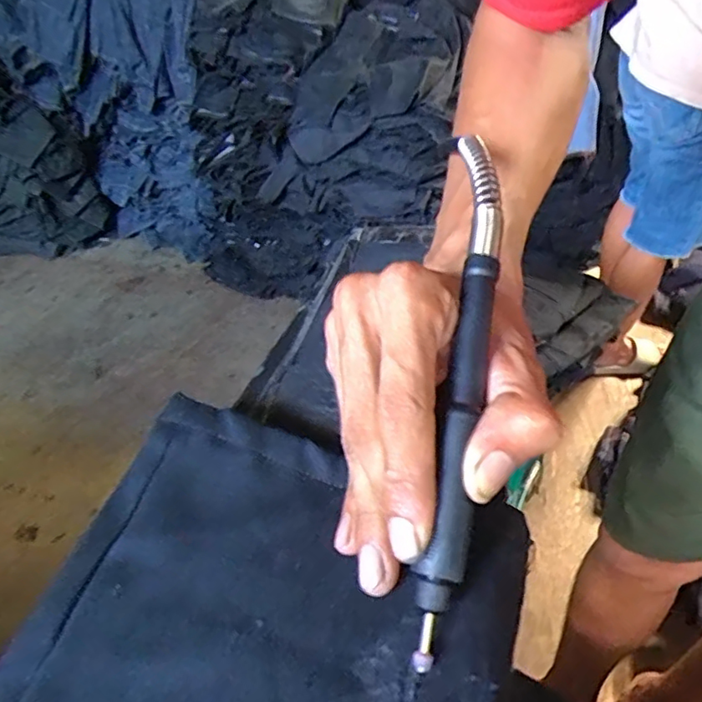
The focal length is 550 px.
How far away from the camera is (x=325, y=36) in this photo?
1489mm

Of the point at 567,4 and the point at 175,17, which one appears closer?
the point at 567,4

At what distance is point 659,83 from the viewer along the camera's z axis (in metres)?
0.985

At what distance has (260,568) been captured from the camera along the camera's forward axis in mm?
216

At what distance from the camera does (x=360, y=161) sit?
1365 millimetres

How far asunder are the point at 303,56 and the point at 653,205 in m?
0.965

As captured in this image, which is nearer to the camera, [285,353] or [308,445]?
[308,445]

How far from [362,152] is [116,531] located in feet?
4.122

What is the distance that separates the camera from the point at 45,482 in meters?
1.351

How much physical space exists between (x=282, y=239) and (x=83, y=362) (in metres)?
0.709

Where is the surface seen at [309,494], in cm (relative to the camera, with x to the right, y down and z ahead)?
(-1.8, 6.2, 23.7)

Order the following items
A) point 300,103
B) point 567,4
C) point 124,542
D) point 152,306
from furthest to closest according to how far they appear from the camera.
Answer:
1. point 152,306
2. point 300,103
3. point 567,4
4. point 124,542

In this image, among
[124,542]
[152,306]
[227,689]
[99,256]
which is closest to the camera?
[227,689]

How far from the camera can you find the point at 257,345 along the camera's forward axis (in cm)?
171.6

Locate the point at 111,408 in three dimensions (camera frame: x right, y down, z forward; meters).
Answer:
(-0.666, 0.159, 1.524)

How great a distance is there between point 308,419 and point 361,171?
1198mm

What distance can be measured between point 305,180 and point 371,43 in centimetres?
38.6

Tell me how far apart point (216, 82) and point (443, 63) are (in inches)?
26.24

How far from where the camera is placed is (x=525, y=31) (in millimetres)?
347

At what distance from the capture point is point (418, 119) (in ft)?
4.287

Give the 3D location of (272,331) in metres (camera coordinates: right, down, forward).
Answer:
(-0.252, -0.063, 1.768)

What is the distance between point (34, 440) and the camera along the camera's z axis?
57.09 inches
